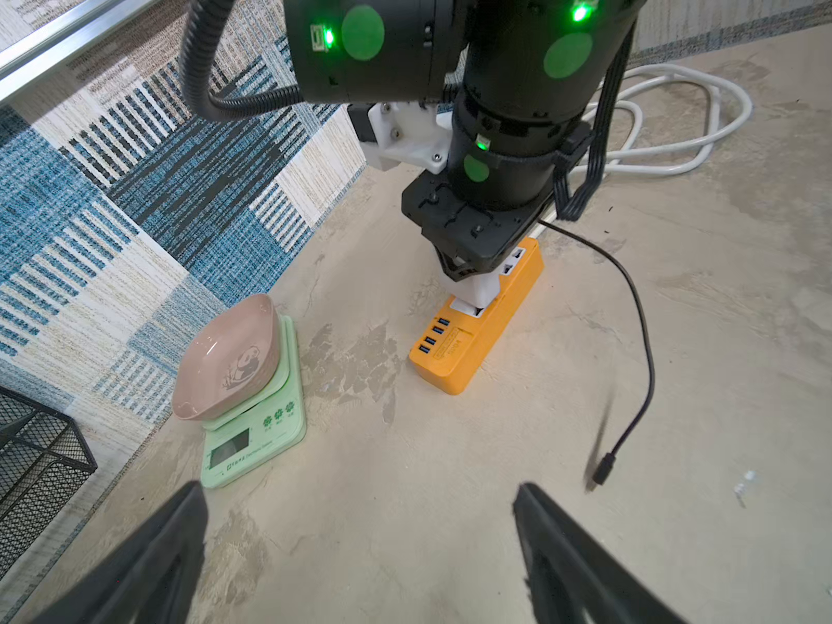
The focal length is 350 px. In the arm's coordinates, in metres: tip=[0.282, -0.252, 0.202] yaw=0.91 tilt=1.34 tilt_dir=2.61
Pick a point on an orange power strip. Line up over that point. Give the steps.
Orange power strip: pixel (449, 354)
Spot straight below the gripper: (523, 614)
Error right in the image ≈ -0.002 m
Error up in the image ≈ 0.159 m
Image right, in the arm's axes = (cos(yaw), sin(yaw)) = (cos(0.91), sin(0.91)) = (0.614, 0.790)
Image up, in the arm's axes = (-sin(yaw), cos(yaw)) = (-0.790, 0.614)
Move = error right × image right + error up × image up = -0.002 × (0.614, 0.790) + 0.159 × (-0.790, 0.614) = (-0.127, 0.096) m
New position = tip + move = (0.282, -0.252) + (-0.127, 0.096) = (0.155, -0.156) m
Length of the move = √((-0.127)² + 0.096²) = 0.159 m
Lined up already (within 0.02 m)? 0.159 ≥ 0.02, so no
